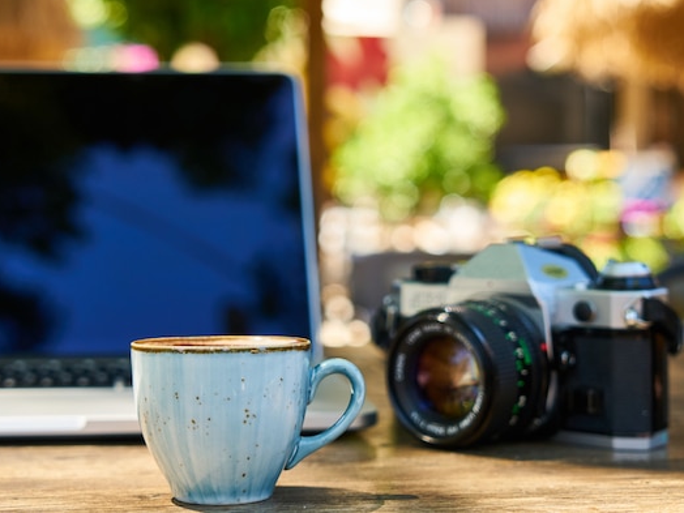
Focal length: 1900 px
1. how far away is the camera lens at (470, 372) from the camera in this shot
~34.6 inches
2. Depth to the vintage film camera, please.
~34.6 inches
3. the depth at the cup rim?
~30.1 inches
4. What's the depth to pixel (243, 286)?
~39.1 inches
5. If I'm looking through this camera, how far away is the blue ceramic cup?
~28.9 inches
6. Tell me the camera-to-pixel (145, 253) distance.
~39.1 inches
